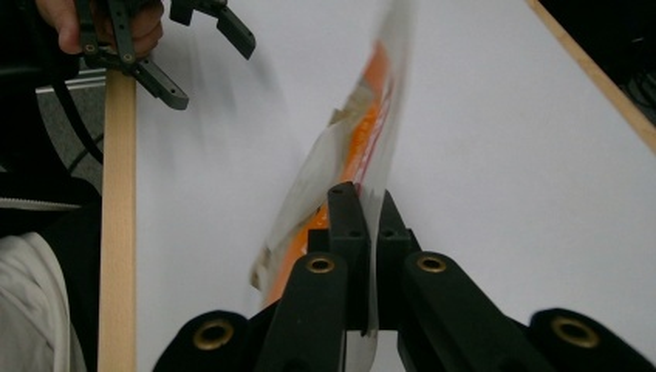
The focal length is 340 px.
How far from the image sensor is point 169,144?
0.982 ft

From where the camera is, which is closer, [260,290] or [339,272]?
[339,272]

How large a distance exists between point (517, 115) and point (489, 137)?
0.166 ft

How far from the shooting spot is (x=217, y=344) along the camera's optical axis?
0.053 m

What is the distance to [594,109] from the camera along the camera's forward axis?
379 millimetres

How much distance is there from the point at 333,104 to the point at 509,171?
183mm

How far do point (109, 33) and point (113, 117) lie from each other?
86 mm

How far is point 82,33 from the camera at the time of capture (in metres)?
0.236

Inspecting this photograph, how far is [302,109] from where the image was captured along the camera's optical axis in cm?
33.2

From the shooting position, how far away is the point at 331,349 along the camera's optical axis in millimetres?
49

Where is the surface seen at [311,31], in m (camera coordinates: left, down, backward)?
(0.018, -0.178, -0.389)

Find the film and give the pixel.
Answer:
(364, 165)

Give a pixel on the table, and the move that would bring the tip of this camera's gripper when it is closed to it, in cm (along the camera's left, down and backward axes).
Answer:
[119, 233], offset (16.9, 3.0, -14.5)

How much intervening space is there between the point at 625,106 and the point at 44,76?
24.54 inches

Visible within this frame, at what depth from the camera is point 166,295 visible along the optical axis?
0.783ft

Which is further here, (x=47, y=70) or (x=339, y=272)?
(x=47, y=70)

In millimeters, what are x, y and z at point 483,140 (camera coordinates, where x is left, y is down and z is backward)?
(-157, -46, -337)

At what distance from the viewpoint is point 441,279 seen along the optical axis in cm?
6.5
